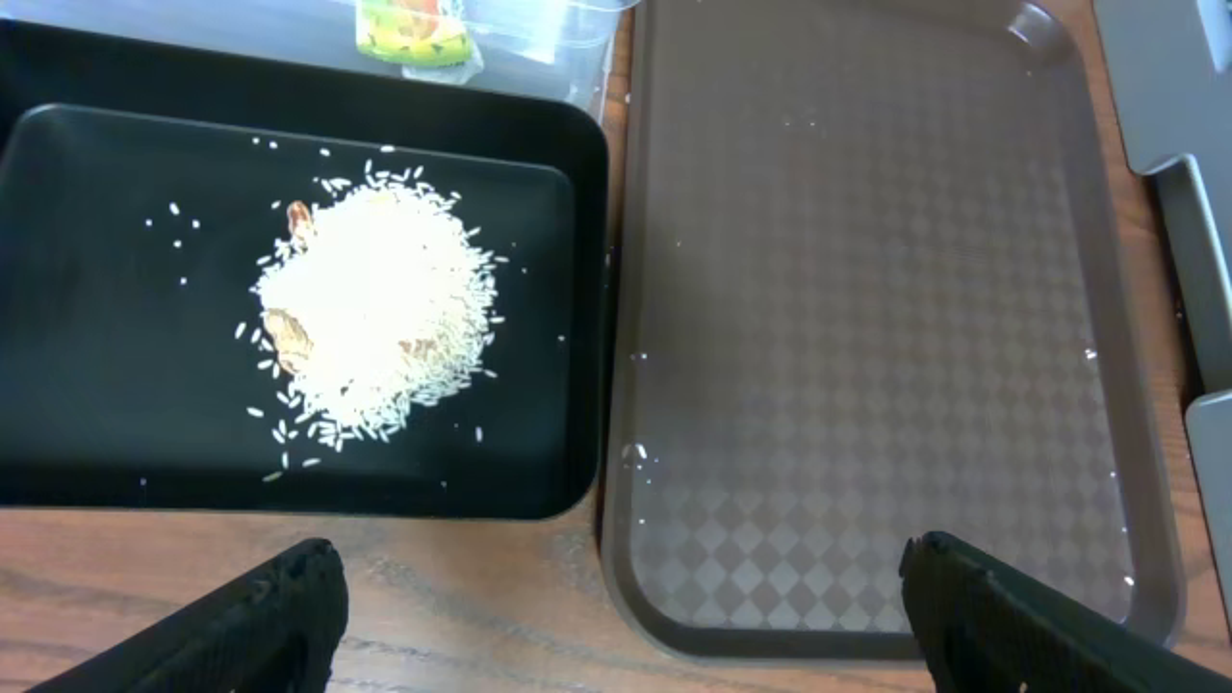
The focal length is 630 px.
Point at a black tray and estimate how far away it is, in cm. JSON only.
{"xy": [135, 116], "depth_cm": 28.5}
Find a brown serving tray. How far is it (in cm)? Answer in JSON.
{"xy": [878, 391], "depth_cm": 32.3}
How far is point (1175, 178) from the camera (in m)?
0.382
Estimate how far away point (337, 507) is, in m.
0.251
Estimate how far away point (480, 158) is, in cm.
31.2
